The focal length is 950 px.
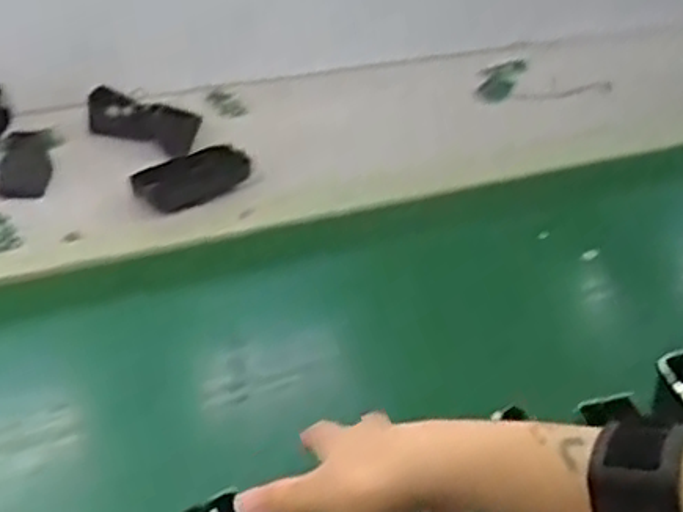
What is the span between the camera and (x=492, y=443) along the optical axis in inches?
16.12

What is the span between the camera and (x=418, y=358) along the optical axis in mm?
1056

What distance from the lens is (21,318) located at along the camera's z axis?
70.7cm

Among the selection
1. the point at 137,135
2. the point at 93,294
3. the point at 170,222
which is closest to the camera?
the point at 93,294

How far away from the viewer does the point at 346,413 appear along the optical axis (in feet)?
3.61

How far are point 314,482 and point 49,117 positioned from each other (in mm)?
641

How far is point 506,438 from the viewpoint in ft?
1.34

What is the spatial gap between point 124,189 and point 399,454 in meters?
0.49

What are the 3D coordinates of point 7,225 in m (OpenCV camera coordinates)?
(-0.282, -0.026, 0.794)

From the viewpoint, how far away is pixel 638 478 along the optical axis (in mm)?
363

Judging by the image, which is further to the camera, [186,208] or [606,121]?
[606,121]

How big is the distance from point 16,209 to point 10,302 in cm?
14.1

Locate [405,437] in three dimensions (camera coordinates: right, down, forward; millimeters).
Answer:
(30, 84, 442)

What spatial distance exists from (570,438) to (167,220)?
0.51m

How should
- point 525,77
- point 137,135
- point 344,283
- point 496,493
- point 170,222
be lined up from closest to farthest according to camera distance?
point 496,493
point 170,222
point 137,135
point 344,283
point 525,77

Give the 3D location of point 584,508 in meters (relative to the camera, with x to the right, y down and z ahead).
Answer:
(0.096, 0.100, 0.378)

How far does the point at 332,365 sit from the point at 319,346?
0.03m

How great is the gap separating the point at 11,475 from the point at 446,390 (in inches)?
22.59

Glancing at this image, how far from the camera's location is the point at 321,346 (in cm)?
109.8

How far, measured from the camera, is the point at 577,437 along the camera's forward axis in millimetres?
391

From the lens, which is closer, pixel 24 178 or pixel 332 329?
pixel 24 178

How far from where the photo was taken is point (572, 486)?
382mm
